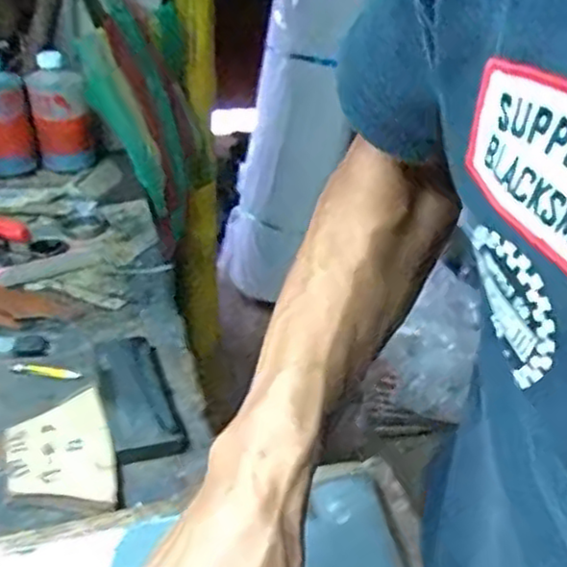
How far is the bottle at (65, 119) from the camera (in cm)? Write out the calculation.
Edge pixels: (47, 48), (74, 173)
Actual size ≈ 17.8 cm
Size in the image = √((74 - 47)² + (173 - 48)²) = 128 px
Focal length ≈ 720 px
Distance = focal length × actual size / size in the image = 720 × 17.8 / 128 = 100.1 cm
